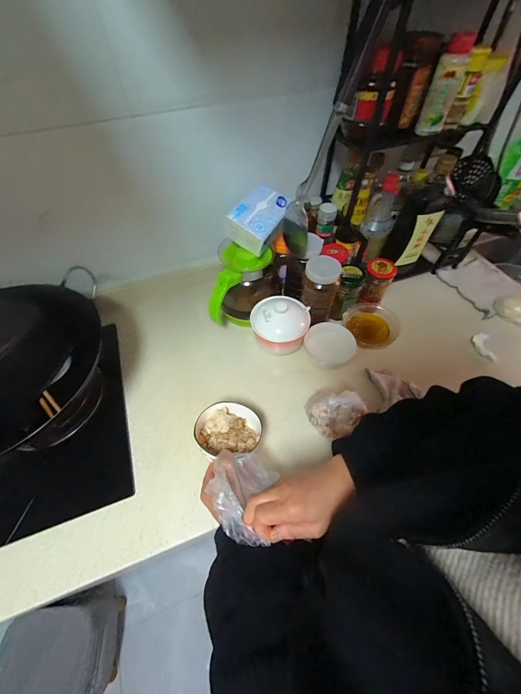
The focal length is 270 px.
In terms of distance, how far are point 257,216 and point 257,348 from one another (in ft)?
0.905

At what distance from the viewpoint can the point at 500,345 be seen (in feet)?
2.004

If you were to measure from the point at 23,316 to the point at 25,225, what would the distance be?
23.3cm

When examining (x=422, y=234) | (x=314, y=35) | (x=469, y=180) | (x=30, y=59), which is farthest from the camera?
(x=469, y=180)

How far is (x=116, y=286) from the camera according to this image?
684 mm

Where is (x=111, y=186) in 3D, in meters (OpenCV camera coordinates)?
(-0.293, -0.312, 0.545)

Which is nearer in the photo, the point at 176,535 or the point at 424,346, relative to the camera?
the point at 176,535

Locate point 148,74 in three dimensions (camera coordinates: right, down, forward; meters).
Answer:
(-0.171, -0.412, 0.428)

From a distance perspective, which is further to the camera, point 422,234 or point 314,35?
point 422,234

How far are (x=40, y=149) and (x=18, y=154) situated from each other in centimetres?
4.2

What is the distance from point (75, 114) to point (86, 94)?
0.038 m

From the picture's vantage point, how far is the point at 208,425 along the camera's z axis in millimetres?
468

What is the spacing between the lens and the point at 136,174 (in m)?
0.529

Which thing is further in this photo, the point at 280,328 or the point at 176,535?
the point at 280,328

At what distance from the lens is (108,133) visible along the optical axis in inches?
18.50

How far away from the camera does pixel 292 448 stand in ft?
1.633

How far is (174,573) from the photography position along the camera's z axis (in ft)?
3.108

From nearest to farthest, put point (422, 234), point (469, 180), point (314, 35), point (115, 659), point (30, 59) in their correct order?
point (30, 59), point (314, 35), point (422, 234), point (469, 180), point (115, 659)

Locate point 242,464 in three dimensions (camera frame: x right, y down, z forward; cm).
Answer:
(-2.8, 18.2, 40.0)

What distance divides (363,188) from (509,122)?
1.479ft

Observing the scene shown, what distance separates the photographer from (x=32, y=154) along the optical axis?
496 mm

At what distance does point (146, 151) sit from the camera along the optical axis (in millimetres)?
505

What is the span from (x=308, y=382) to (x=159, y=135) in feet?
1.781
